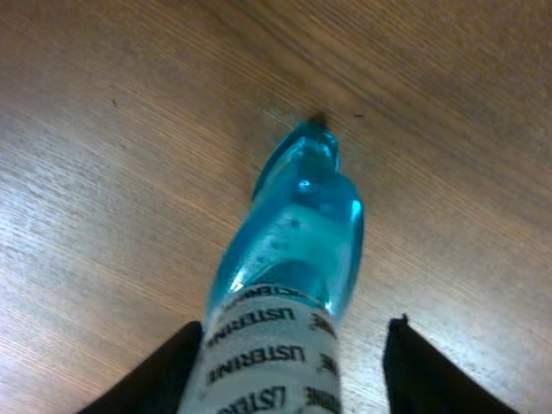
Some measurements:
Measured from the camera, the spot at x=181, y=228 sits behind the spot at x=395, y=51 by 4.7 centimetres.
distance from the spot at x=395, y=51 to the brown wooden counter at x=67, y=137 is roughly 19.6 centimetres
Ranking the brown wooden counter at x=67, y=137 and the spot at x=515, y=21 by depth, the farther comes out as the brown wooden counter at x=67, y=137.
